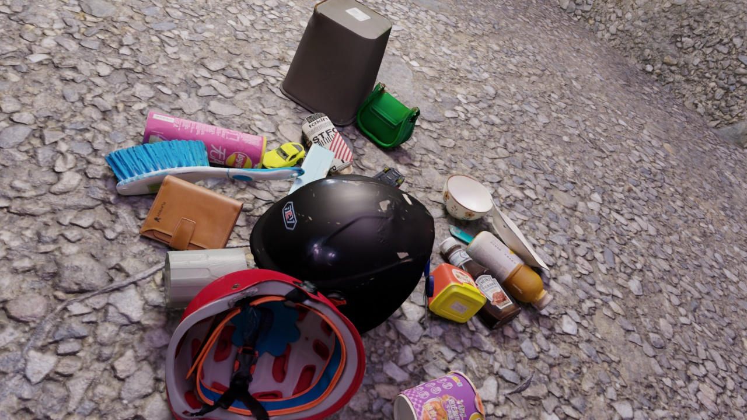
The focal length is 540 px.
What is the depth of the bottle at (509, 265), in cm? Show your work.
Opposite edges: (474, 237), (546, 305)
Physical size across the line of sight ≈ 19.8 cm
Size in the image = √((546 - 474)² + (305 - 237)²) = 99 px
Depth = focal length · physical size / size in the image = 540 · 19.8 / 99 = 108.0 cm
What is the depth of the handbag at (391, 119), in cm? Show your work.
Opposite edges: (363, 102), (411, 135)
Physical size across the line of sight ≈ 13.6 cm
Size in the image = √((411 - 363)² + (135 - 102)²) = 58 px
Depth = focal length · physical size / size in the image = 540 · 13.6 / 58 = 126.6 cm
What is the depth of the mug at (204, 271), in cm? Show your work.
Opposite edges: (163, 269), (248, 268)
Physical size across the line of sight ≈ 12.3 cm
Size in the image = √((248 - 163)² + (269 - 268)²) = 85 px
Depth = focal length · physical size / size in the image = 540 · 12.3 / 85 = 78.1 cm
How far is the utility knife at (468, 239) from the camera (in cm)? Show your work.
Opposite edges: (449, 230), (547, 268)
Physical size across the line of sight ≈ 22.4 cm
Size in the image = √((547 - 449)² + (268 - 230)²) = 105 px
Depth = focal length · physical size / size in the image = 540 · 22.4 / 105 = 115.2 cm
